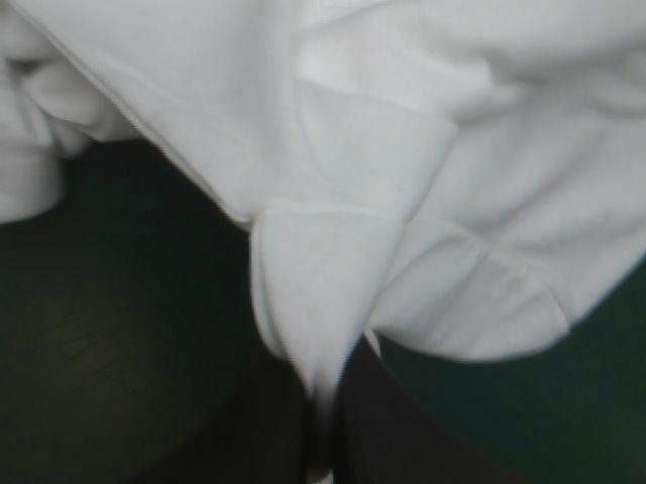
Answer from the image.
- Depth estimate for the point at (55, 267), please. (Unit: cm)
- 22.6 centimeters
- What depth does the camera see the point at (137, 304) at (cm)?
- 23.3 centimeters
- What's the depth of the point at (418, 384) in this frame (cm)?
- 25.5 centimeters
